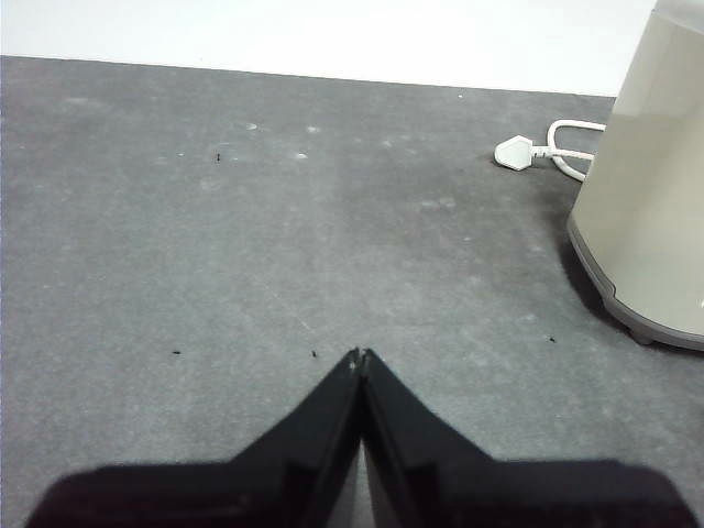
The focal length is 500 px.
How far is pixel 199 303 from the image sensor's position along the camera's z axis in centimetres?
29.7

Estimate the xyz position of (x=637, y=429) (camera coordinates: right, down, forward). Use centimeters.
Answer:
(14.1, 8.4, 25.6)

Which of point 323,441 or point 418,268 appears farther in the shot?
point 418,268

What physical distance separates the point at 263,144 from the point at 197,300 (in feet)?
0.772

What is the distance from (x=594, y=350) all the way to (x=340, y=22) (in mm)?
539

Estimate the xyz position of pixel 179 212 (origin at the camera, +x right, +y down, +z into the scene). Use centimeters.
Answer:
(-13.5, -3.9, 37.4)

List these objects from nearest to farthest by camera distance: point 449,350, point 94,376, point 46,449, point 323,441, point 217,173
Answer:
point 323,441 < point 46,449 < point 94,376 < point 449,350 < point 217,173

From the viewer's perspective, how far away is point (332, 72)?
0.691m

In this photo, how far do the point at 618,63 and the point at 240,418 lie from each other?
764mm

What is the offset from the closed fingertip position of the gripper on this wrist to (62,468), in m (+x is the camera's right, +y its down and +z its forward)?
(-0.125, 0.055, 0.085)

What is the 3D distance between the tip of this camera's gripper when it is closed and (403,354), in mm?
161

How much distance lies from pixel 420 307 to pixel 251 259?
11.8 centimetres

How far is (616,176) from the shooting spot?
0.315 metres

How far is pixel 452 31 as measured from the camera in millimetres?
682

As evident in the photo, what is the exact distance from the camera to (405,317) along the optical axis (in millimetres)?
306

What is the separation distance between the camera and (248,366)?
26.2 cm

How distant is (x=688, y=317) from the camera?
0.281 meters

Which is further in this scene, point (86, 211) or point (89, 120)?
point (89, 120)

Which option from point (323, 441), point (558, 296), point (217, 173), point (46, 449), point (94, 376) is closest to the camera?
point (323, 441)

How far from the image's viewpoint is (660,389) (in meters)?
0.280

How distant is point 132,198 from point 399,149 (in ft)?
0.861

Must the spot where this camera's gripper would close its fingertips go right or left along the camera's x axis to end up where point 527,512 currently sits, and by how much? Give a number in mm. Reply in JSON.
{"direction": "right", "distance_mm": 16}

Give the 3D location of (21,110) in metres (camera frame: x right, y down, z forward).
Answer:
(-0.333, -0.152, 0.492)

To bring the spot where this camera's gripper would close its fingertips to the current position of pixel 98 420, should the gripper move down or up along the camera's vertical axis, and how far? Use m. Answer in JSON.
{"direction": "down", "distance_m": 0.041}

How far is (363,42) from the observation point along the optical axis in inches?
26.56

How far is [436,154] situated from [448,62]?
10.23 inches

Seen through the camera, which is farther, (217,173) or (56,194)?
(217,173)
